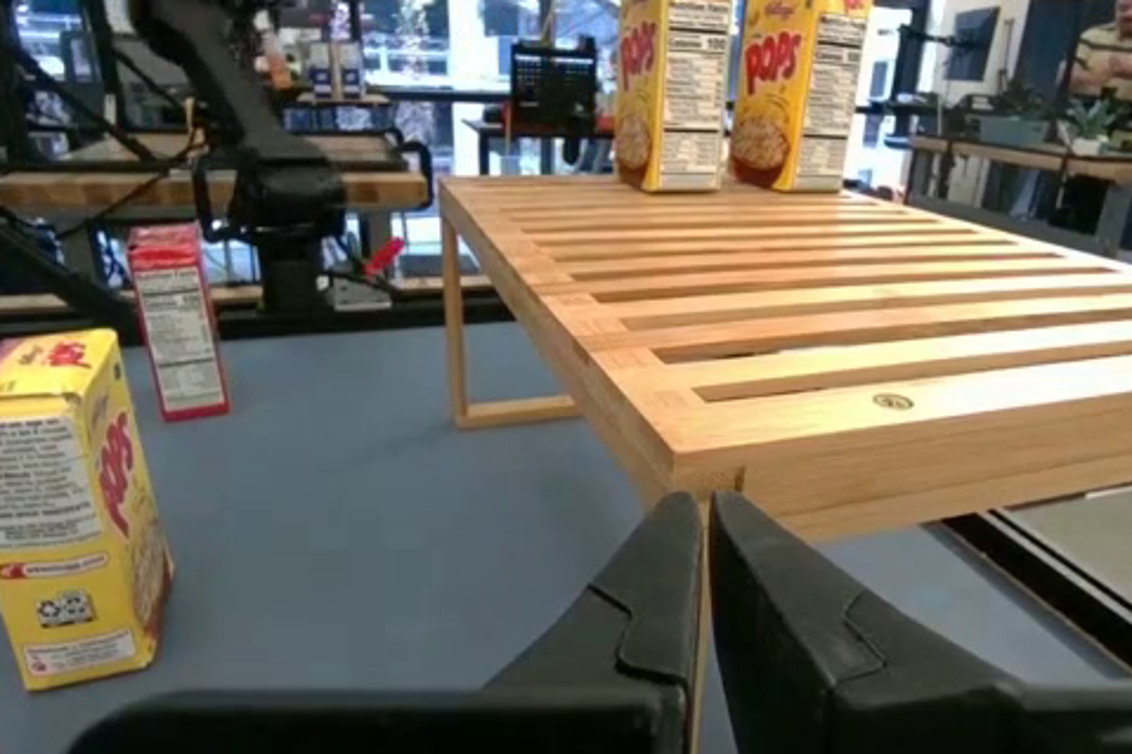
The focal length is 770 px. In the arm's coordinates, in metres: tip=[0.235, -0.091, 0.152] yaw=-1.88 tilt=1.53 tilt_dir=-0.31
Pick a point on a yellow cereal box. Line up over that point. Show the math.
Yellow cereal box: at (38, 433)
Where the gripper would land: below the picture
Gap right in the picture ≈ -0.215 m
Gap up in the picture ≈ 0.141 m
Picture right, in the arm's axes = (cos(yaw), sin(yaw)) = (cos(-1.88), sin(-1.88)) = (-0.304, -0.953)
Picture up, in the arm's axes = (-sin(yaw), cos(yaw)) = (0.953, -0.304)
Move = gap right × picture right + gap up × picture up = -0.215 × (-0.304, -0.953) + 0.141 × (0.953, -0.304) = (0.200, 0.162) m
Target = tip + move = (0.235, -0.091) + (0.200, 0.162) = (0.435, 0.071) m
Length of the move = √(0.200² + 0.162²) = 0.257 m
Lined up already (within 0.02 m)? 0.257 ≥ 0.02, so no
